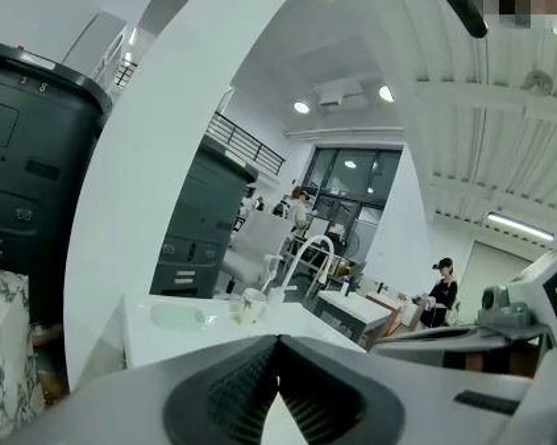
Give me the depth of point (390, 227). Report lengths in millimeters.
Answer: 4904 mm.
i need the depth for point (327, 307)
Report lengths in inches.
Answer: Around 52.6 in.
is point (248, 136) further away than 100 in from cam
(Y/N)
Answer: Y.
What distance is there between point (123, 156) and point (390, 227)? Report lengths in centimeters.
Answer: Around 563.4 cm, point to point.
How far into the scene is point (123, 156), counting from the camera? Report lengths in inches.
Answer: 13.7 in, roughly.
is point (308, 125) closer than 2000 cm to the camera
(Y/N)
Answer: Y.
